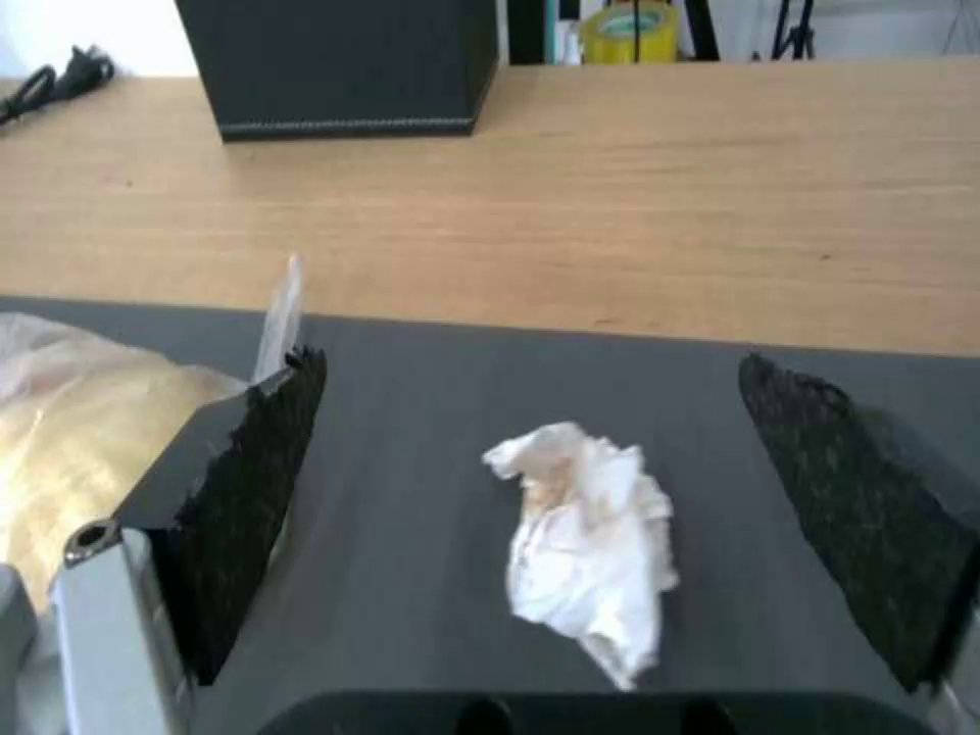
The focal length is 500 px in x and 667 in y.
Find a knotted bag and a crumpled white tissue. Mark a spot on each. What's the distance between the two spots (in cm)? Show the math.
Knotted bag: at (82, 440), depth ≈ 13.5 cm
Crumpled white tissue: at (593, 542), depth ≈ 13.1 cm
Gap in the image plane ≈ 14.0 cm
Depth gap = 13.5 - 13.1 = 0.4 cm
Distance = √(gap in the image plane² + depth gap²) = √(14.0² + 0.4²) = 14.0 cm
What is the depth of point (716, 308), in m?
0.229
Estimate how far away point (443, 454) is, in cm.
19.1
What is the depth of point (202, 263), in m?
0.289
